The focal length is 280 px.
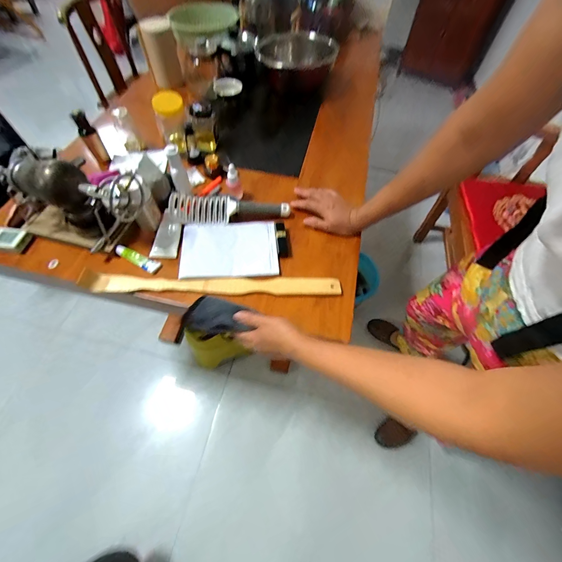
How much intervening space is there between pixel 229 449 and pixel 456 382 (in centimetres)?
93.9

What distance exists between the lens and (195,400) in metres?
1.066

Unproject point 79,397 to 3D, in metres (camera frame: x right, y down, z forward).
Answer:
(-0.817, 0.474, 1.116)

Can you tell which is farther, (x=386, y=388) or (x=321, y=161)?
(x=321, y=161)

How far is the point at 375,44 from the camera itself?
1.197m

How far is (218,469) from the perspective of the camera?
0.950 meters

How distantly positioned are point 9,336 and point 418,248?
205.5 centimetres

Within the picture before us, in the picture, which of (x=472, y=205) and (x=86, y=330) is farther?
(x=86, y=330)

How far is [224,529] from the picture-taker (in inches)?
35.23

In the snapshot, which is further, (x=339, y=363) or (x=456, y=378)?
(x=339, y=363)

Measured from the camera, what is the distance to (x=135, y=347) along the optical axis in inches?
46.57

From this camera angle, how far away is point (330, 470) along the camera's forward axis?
0.991 meters

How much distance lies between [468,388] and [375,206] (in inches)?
13.85

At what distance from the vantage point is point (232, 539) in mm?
889

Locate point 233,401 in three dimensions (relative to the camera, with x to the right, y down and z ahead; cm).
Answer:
(-18.5, 46.7, 107.0)

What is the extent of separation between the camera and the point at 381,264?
1493mm

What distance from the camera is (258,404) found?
3.507ft

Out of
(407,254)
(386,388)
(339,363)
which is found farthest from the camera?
(407,254)

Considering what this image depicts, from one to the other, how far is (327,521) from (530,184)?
1.483 meters

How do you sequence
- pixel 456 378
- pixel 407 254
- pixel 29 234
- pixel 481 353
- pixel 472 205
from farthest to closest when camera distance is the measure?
pixel 407 254
pixel 472 205
pixel 29 234
pixel 481 353
pixel 456 378

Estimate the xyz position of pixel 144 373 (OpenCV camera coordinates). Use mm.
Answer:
(-568, 385, 1148)

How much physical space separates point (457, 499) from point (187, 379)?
104.4 cm

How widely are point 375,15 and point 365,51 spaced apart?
0.498 ft
